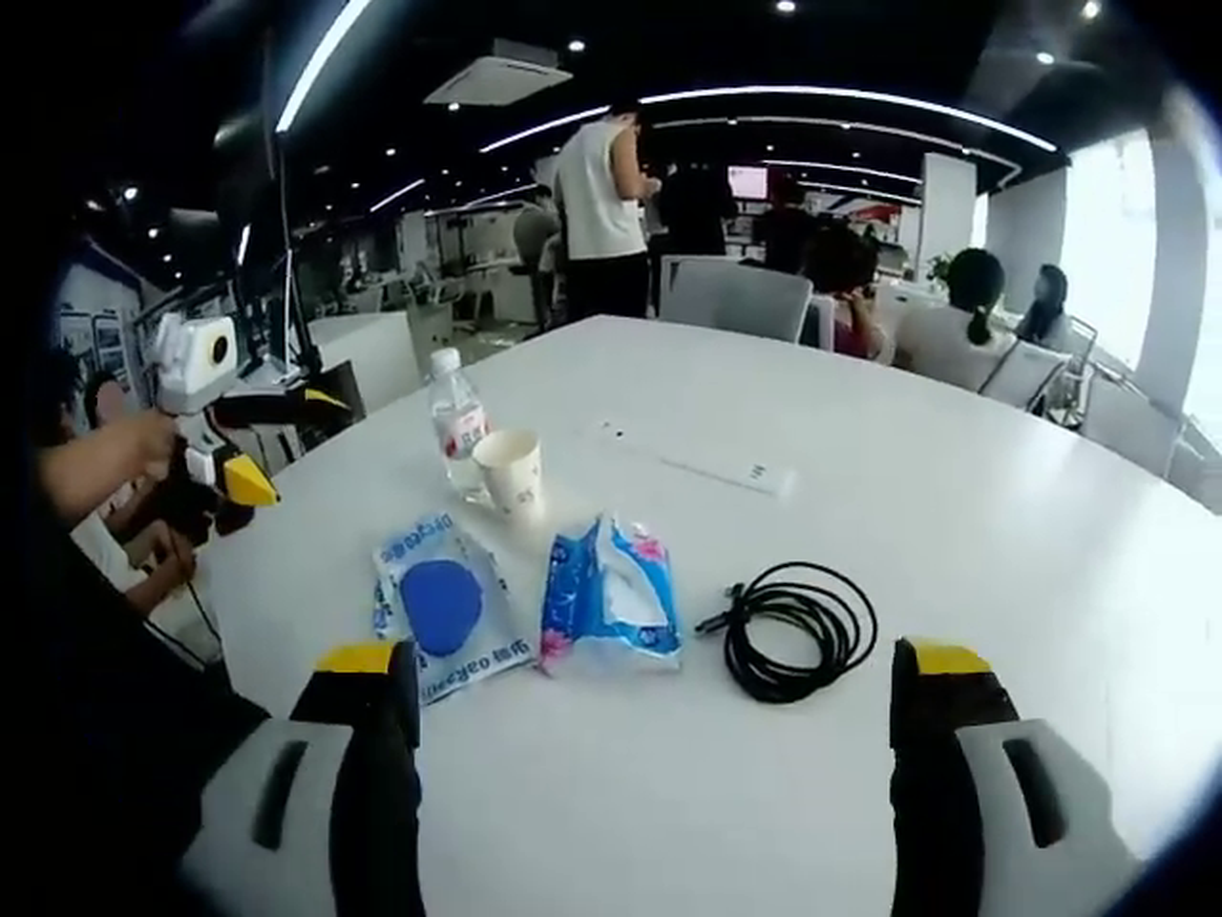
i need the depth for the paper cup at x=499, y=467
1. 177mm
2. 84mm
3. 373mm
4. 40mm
3
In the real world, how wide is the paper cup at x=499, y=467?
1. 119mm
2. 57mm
2
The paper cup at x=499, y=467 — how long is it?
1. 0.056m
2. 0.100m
2
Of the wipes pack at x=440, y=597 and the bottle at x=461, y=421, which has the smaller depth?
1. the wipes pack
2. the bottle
1
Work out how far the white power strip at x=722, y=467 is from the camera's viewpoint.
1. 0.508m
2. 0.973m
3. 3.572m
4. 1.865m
1
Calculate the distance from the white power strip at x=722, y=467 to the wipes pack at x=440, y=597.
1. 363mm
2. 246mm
1
